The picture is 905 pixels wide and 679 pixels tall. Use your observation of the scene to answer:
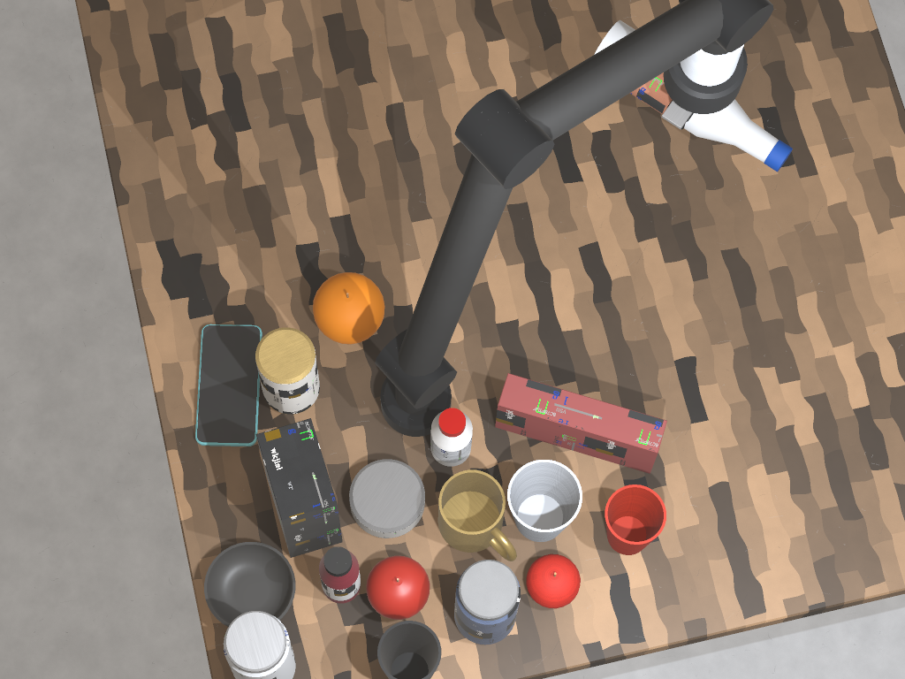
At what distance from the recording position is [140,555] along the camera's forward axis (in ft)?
10.71

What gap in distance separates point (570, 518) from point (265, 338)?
39.0 cm

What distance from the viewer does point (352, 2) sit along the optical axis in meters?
2.65

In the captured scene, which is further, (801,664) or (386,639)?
(801,664)

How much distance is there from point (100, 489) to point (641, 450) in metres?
1.19

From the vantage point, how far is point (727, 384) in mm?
2493

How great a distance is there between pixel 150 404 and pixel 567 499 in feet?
3.67

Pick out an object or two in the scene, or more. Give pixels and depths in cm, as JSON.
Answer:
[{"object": "can", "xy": [288, 370], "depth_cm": 236.2}, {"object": "bottle", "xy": [451, 437], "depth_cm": 237.3}]

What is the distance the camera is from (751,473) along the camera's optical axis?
2459 millimetres

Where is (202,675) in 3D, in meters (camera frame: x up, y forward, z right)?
(-0.500, 3.209, -0.372)

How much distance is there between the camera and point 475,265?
6.933 feet

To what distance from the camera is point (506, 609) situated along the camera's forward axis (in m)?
2.26

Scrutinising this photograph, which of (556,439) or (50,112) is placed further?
(50,112)

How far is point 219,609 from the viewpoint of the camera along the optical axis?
2.38m

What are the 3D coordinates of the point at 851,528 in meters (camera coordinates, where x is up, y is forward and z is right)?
(-0.214, 2.440, 0.452)

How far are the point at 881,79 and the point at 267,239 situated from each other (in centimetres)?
77.2

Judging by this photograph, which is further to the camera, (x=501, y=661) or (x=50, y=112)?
(x=50, y=112)

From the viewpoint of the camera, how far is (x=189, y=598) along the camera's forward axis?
3246mm
